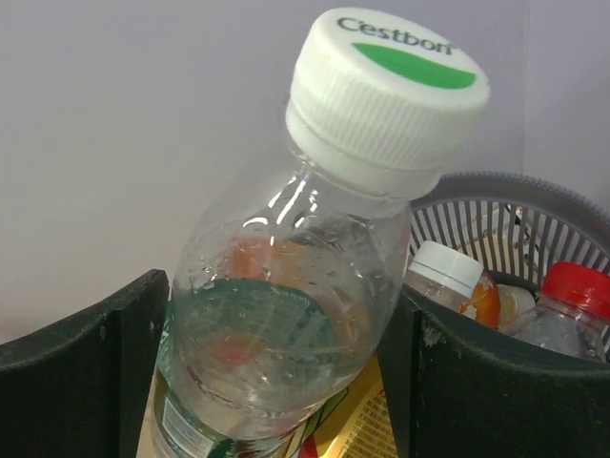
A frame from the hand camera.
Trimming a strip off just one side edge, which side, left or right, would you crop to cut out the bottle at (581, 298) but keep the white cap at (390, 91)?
right

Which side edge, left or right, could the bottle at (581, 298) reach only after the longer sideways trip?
left

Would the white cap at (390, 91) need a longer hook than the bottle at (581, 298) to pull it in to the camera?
no

